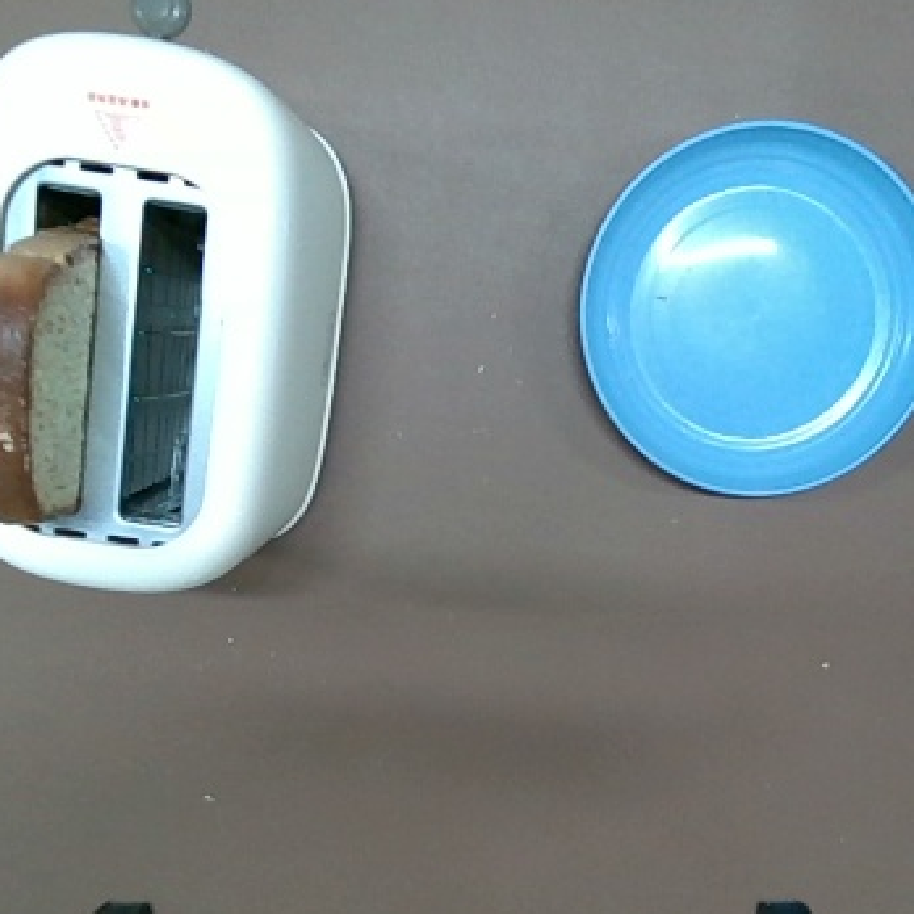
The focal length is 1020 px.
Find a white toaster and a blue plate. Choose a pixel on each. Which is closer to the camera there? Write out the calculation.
White toaster: pixel (219, 198), depth ≈ 39.6 cm
Blue plate: pixel (762, 303), depth ≈ 56.2 cm
Compare the depths: 39.6 < 56.2
Answer: white toaster
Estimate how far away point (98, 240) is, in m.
0.398
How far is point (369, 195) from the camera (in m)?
0.550
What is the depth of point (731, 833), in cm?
63.1
